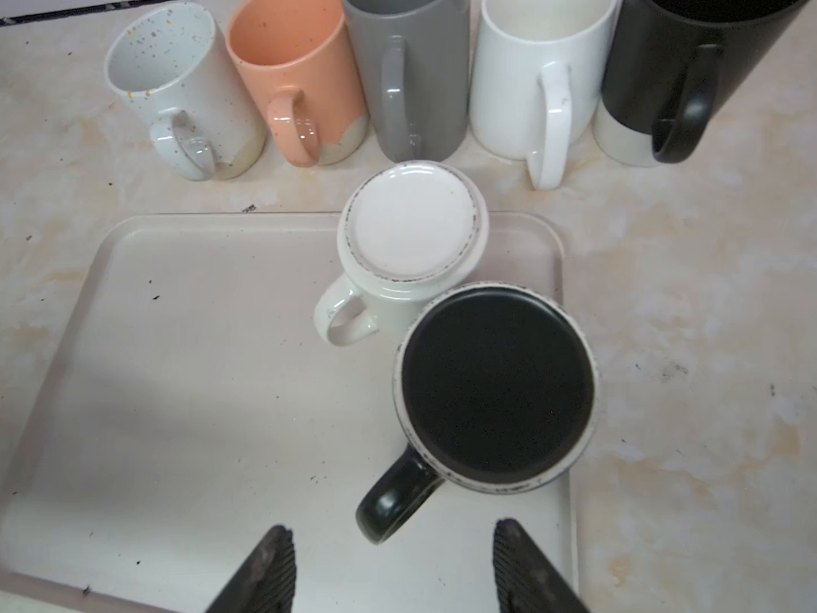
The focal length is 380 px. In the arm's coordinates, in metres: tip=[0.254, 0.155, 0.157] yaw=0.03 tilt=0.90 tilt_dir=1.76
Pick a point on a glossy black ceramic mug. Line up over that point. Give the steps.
Glossy black ceramic mug: pixel (496, 391)
Going straight down, the gripper lands at: (437, 521)
Gap right in the image ≈ 0.034 m
Gap up in the image ≈ 0.045 m
Image right, in the arm's axes = (cos(yaw), sin(yaw)) = (cos(0.03), sin(0.03)) = (1.000, 0.030)
Image up, in the arm's axes = (-sin(yaw), cos(yaw)) = (-0.030, 1.000)
Move = gap right · image right + gap up · image up = 0.034 · (1.000, 0.030) + 0.045 · (-0.030, 1.000) = (0.033, 0.046) m
New position = tip + move = (0.254, 0.155) + (0.033, 0.046) = (0.287, 0.201) m
Length of the move = √(0.033² + 0.046²) = 0.057 m
Already lined up (within 0.02 m)? 0.057 ≥ 0.02, so no
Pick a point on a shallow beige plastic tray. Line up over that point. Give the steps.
Shallow beige plastic tray: pixel (186, 385)
Going straight down, the gripper lands at: (437, 521)
Gap right in the image ≈ -0.180 m
Gap up in the image ≈ 0.085 m
Image right, in the arm's axes = (cos(yaw), sin(yaw)) = (cos(0.03), sin(0.03)) = (1.000, 0.030)
Image up, in the arm's axes = (-sin(yaw), cos(yaw)) = (-0.030, 1.000)
Move = gap right · image right + gap up · image up = -0.180 · (1.000, 0.030) + 0.085 · (-0.030, 1.000) = (-0.183, 0.080) m
New position = tip + move = (0.254, 0.155) + (-0.183, 0.080) = (0.071, 0.235) m
Length of the move = √((-0.183)² + 0.080²) = 0.200 m
Already lined up (within 0.02 m)? 0.200 ≥ 0.02, so no
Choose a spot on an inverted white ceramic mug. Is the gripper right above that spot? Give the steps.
Inverted white ceramic mug: pixel (414, 231)
Going straight down, the gripper lands at: (437, 521)
Gap right in the image ≈ 0.003 m
Gap up in the image ≈ 0.129 m
Image right, in the arm's axes = (cos(yaw), sin(yaw)) = (cos(0.03), sin(0.03)) = (1.000, 0.030)
Image up, in the arm's axes = (-sin(yaw), cos(yaw)) = (-0.030, 1.000)
Move = gap right · image right + gap up · image up = 0.003 · (1.000, 0.030) + 0.129 · (-0.030, 1.000) = (-0.001, 0.129) m
New position = tip + move = (0.254, 0.155) + (-0.001, 0.129) = (0.253, 0.284) m
Length of the move = √((-0.001)² + 0.129²) = 0.129 m
Lined up (within 0.02 m)? 0.129 ≥ 0.02, so no
